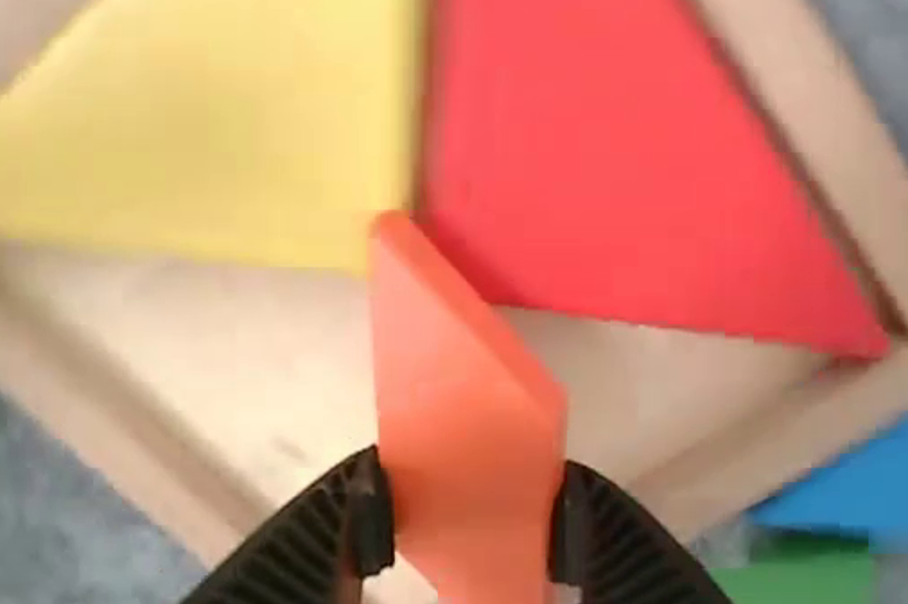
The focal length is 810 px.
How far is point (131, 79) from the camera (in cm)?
10.5
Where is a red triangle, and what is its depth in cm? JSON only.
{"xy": [621, 158], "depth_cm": 10.7}
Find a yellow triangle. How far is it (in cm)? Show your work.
Position in the image: (228, 103)
Edges: (25, 70), (413, 100)
Size in the image = sqrt((413 - 25)^2 + (100 - 70)^2) = 389 px
Actual size: about 5.0 cm
Distance = focal length * actual size / size in the image = 810 * 5.0 / 389 = 10.4 cm
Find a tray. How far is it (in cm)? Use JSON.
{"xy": [846, 158], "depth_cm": 10.6}
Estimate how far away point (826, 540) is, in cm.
13.9
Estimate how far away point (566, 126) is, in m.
0.106
